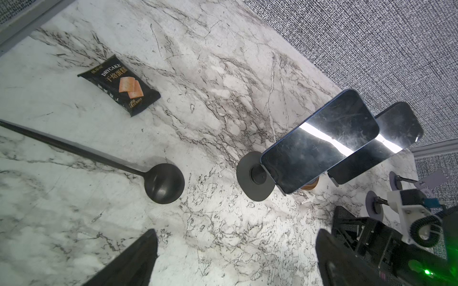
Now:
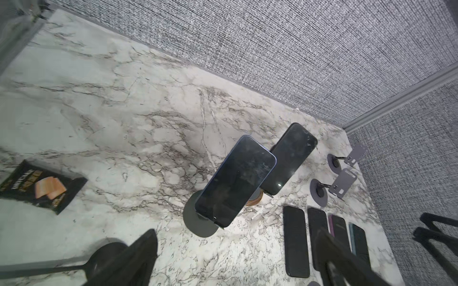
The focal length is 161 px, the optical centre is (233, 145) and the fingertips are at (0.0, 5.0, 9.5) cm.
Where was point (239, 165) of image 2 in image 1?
[330, 124]
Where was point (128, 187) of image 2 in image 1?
[193, 119]
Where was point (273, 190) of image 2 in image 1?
[339, 178]
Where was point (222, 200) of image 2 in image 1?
[295, 161]
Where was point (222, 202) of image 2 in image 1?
[294, 163]
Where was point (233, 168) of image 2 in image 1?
[323, 125]
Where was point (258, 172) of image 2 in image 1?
[351, 141]
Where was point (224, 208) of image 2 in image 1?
[293, 171]
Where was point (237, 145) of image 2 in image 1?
[335, 100]
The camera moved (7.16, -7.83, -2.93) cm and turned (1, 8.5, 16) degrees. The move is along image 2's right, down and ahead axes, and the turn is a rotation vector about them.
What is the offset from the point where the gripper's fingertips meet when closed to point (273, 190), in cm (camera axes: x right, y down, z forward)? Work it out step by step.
In image 1: (339, 178)
Lens distortion: small
Corrected for the turn = (339, 178) rotated by (-1, -8.5, -16) degrees = (313, 153)
Shift in x = 313 − 273 = 40 px
Pixels from centre = 313 − 233 = 80 px
Depth = (focal length × move right − pixels from centre × move ahead) / shift = (161 × 7.16 − 80 × (-2.93)) / 40 = (1152.76 − (-234.4)) / 40 = 1387.16 / 40 = 34.7 cm
Right of the camera ≈ 8.5 cm
Down from the camera ≈ 9.0 cm
From the fingertips = (right, down, depth) − fingertips = (8.5, 9.0, 34.7) − (0.0, 5.0, 9.5) = (8.5, 4.0, 25.2) cm
Is that point where the fingertips would close? no
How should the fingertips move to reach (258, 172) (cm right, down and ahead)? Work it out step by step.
In image 1: (351, 141)
Lens distortion: small
Corrected for the turn = (351, 141) rotated by (-1, -8.5, -16) degrees = (313, 118)
Shift in x = 313 − 258 = 55 px
Pixels from centre = 313 − 233 = 80 px
Depth = (focal length × move right − pixels from centre × move ahead) / shift = (161 × 7.16 − 80 × (-2.93)) / 55 = (1152.76 − (-234.4)) / 55 = 1387.16 / 55 = 25.2 cm
Right of the camera ≈ 3.9 cm
Down from the camera ≈ 4.0 cm
From the fingertips = (right, down, depth) − fingertips = (3.9, 4.0, 25.2) − (0.0, 5.0, 9.5) = (3.9, -1.0, 15.7) cm
Is that point where the fingertips would close? no
